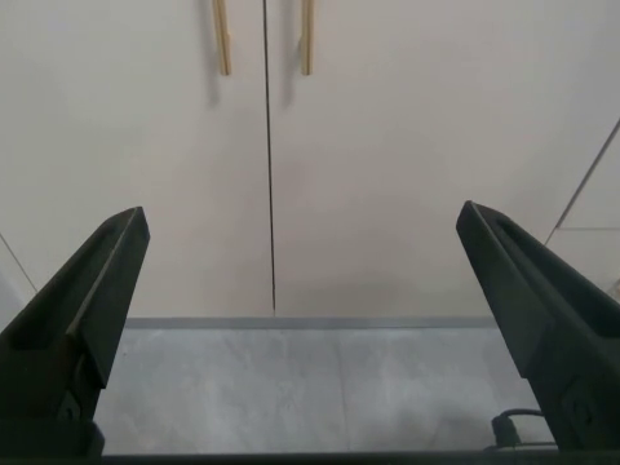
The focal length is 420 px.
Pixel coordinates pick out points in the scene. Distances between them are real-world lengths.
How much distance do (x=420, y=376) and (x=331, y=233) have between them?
1.135 ft

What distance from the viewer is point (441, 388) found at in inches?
28.77

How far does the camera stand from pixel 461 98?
45.0cm

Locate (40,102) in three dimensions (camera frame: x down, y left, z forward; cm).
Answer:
(-13.5, 27.9, 41.0)

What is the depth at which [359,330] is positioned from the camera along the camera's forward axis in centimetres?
78.9

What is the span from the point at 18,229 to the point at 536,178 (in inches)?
26.06

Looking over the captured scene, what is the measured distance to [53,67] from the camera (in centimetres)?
38.8

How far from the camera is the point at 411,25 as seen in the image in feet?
1.291

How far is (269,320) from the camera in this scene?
2.502 ft

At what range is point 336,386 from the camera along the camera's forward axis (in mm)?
718

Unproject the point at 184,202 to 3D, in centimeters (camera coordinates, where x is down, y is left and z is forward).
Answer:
(-3.8, 15.7, 50.9)

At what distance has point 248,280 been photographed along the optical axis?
0.618 metres

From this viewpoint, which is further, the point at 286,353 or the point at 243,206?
the point at 286,353

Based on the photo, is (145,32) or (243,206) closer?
(145,32)

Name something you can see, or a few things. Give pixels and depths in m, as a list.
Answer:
- cabinet doors (404, 168): 0.504 m

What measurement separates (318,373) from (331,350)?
0.164 ft

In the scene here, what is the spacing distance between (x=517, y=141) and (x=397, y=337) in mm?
422

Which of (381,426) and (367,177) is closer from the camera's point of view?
(367,177)
